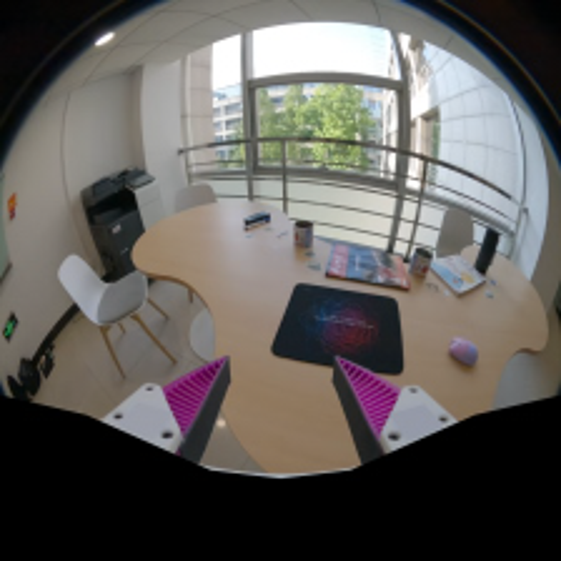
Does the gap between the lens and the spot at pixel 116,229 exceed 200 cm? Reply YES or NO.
NO
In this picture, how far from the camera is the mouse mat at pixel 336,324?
about 50.8 cm
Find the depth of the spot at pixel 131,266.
about 162.4 cm
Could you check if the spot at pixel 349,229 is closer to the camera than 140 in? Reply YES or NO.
YES
